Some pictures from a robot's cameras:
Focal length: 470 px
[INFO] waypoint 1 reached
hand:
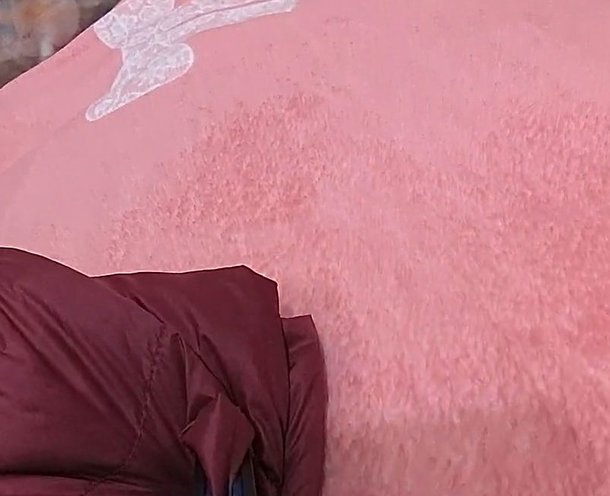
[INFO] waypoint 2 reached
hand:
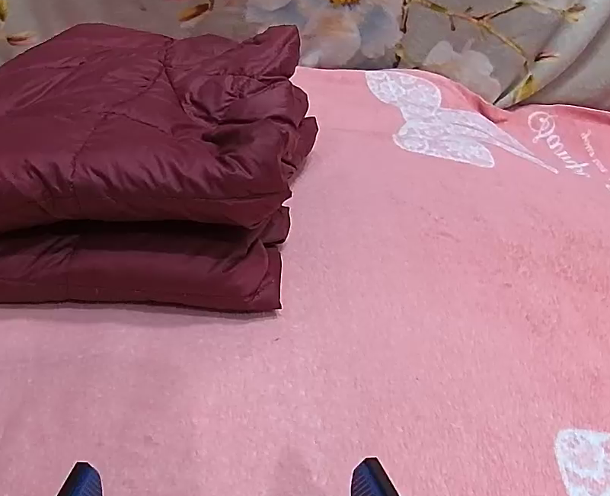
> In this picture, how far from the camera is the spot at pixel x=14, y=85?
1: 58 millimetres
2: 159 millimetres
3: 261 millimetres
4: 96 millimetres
3: 261 millimetres
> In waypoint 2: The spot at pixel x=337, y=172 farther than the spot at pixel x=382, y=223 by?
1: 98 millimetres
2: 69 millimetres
2: 69 millimetres
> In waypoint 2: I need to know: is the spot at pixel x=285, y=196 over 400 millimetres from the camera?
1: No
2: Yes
1: No
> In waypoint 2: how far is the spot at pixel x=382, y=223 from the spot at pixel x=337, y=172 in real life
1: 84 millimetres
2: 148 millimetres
1: 84 millimetres
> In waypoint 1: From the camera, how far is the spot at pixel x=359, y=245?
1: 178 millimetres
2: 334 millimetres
1: 178 millimetres
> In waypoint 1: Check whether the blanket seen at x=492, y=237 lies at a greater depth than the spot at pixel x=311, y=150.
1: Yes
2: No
2: No
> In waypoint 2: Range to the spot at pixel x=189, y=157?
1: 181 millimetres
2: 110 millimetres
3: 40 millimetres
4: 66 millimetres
1: 181 millimetres
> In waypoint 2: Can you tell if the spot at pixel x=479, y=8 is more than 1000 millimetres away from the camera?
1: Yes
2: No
2: No
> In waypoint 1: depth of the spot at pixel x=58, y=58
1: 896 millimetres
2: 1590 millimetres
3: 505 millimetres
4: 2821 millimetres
3: 505 millimetres
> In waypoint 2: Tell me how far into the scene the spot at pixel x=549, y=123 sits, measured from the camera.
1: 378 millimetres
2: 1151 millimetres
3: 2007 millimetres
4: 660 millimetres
4: 660 millimetres
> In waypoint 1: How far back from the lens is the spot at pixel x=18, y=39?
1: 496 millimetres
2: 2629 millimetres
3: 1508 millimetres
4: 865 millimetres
1: 496 millimetres
